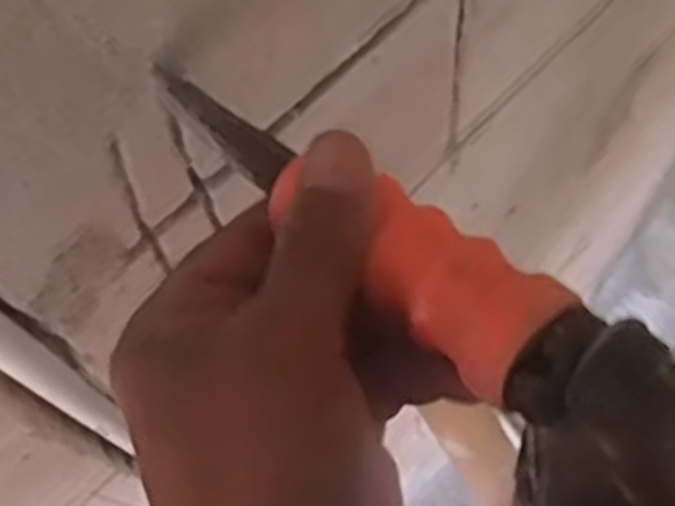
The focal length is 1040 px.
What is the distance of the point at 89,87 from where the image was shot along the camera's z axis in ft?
1.04

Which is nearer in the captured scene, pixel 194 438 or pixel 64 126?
pixel 194 438

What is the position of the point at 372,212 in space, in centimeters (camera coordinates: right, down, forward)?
(0.9, -1.0, 25.6)

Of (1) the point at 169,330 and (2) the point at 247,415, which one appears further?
(1) the point at 169,330

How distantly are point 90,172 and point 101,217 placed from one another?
28mm

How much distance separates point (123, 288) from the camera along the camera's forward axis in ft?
1.39

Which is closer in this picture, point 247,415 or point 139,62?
point 247,415

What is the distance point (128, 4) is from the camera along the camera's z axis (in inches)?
11.81

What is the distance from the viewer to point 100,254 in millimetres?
392

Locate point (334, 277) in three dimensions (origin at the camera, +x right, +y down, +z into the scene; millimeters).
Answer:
(-1, 6, 253)

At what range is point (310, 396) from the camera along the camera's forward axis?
9.72 inches

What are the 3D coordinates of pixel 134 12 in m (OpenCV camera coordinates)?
(-0.059, -0.070, 0.305)

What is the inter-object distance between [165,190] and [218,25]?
78 mm

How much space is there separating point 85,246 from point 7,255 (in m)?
0.04

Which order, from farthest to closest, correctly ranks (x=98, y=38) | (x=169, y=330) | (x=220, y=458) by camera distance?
1. (x=98, y=38)
2. (x=169, y=330)
3. (x=220, y=458)

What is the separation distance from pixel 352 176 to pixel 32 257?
0.15 m

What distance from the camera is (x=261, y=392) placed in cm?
24.3

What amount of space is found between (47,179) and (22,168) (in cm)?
1.5

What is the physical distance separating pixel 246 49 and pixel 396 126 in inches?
5.77

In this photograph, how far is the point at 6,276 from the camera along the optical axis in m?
0.36

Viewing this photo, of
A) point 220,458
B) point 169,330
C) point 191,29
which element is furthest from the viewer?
point 191,29

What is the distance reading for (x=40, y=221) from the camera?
349mm

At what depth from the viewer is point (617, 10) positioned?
0.73 metres
